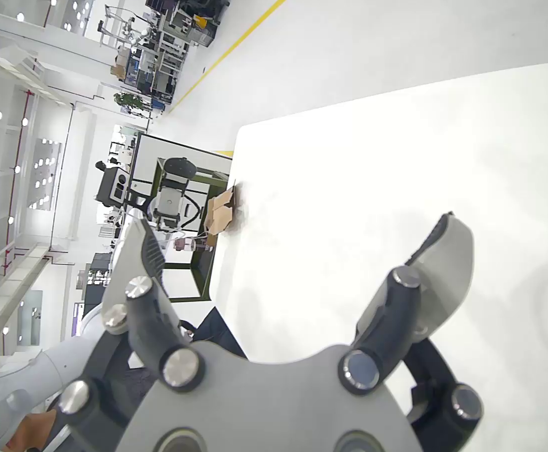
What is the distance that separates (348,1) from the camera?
3.955 feet

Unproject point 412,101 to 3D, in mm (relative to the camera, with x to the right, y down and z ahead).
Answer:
(187, -168, 292)

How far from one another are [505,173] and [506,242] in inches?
2.68

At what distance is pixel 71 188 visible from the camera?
5151mm

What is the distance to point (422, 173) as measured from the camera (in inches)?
11.07

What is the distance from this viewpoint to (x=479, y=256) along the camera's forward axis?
0.755 ft

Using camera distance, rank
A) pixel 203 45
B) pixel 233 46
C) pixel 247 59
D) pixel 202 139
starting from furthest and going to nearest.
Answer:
pixel 203 45, pixel 202 139, pixel 233 46, pixel 247 59

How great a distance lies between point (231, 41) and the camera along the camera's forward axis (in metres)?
2.696

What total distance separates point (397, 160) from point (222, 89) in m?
3.124

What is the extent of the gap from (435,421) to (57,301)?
21.833ft

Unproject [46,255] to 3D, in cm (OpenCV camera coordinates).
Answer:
(-495.7, 65.9, 503.2)

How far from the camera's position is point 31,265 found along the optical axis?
4.830 metres

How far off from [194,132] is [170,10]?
1.805 m

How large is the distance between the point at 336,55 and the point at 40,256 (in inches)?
267.67

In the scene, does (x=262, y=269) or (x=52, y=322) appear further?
(x=52, y=322)

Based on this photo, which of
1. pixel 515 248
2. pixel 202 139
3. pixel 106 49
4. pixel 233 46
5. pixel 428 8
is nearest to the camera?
pixel 515 248

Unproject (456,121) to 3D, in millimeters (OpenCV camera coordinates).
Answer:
(212, -121, 247)

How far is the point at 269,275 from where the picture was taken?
554 millimetres

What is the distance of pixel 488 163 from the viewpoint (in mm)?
222

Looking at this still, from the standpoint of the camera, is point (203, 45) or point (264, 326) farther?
point (203, 45)

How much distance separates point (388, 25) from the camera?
985mm

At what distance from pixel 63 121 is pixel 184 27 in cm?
394.0
